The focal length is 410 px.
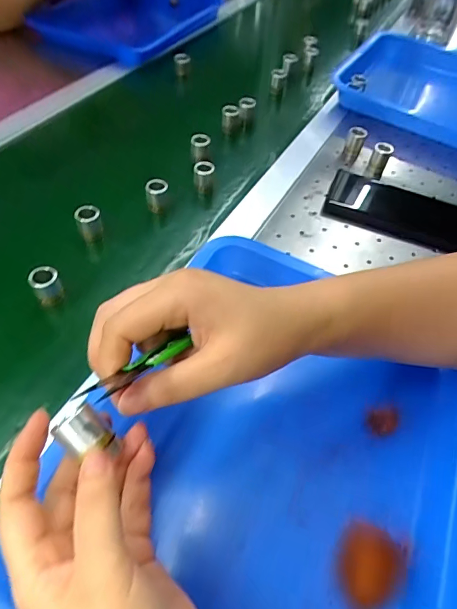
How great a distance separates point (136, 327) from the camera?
20.2 centimetres

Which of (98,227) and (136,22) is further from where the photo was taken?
(136,22)

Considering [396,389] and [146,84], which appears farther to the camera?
[146,84]

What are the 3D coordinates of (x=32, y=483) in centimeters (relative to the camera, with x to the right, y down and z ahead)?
(-9.4, 8.6, 19.8)

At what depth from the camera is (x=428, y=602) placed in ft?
0.818

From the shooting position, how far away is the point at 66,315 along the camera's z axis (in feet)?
1.325

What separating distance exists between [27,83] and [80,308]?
637 mm

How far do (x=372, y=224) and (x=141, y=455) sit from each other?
37.4cm

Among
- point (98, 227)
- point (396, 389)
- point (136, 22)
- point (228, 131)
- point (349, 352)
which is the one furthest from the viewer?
point (136, 22)

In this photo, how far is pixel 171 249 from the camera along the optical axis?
428 mm

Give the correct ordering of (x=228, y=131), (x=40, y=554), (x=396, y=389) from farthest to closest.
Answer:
(x=228, y=131) → (x=396, y=389) → (x=40, y=554)

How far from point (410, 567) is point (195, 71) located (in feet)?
4.220

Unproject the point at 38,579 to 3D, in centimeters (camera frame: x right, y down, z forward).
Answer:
(-7.9, 11.5, 17.3)

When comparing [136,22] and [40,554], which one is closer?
[40,554]

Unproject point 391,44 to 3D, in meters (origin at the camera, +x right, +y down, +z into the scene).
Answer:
(0.308, -0.493, 0.783)

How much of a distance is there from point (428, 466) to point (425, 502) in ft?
0.080

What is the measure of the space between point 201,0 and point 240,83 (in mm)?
288

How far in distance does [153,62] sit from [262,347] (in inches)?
27.48

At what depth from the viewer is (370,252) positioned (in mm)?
448

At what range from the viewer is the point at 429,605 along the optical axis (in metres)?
0.248

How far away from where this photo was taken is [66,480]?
0.218m

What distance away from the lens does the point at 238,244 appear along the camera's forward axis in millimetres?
385

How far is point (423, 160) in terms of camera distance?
576 millimetres
